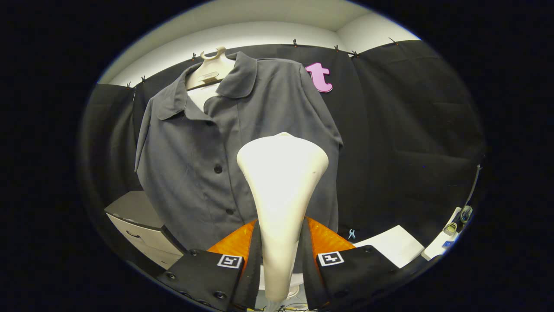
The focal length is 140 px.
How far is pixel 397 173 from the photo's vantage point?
774mm

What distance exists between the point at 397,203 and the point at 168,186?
133.9 cm

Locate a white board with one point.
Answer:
(391, 245)

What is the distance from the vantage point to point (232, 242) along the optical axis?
0.088 meters

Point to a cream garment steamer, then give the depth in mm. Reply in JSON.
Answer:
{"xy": [281, 182], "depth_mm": 134}

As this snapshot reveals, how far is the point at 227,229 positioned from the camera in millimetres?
258

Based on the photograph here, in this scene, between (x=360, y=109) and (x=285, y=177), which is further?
(x=360, y=109)

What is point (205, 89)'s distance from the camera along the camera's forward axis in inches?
8.90

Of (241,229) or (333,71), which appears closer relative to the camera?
(241,229)

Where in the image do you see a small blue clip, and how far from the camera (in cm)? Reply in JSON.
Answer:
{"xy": [351, 234], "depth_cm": 115.2}

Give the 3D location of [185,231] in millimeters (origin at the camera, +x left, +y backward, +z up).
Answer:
(233, -247, -195)

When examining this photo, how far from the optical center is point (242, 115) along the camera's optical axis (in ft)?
0.776

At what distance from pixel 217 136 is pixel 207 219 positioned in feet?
0.654

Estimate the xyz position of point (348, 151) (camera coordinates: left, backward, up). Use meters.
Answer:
(-0.553, -1.055, 0.095)

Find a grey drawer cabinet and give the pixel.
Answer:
(138, 221)

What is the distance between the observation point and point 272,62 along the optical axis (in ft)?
0.771

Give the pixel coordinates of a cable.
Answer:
[475, 183]

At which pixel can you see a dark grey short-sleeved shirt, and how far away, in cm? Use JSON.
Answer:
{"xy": [203, 147], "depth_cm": 23.4}

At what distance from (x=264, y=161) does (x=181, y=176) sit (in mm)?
213

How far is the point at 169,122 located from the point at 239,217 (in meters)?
0.270

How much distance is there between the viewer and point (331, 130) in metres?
0.232

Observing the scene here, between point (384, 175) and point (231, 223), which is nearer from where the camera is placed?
point (231, 223)

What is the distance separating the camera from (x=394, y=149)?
2.537 ft
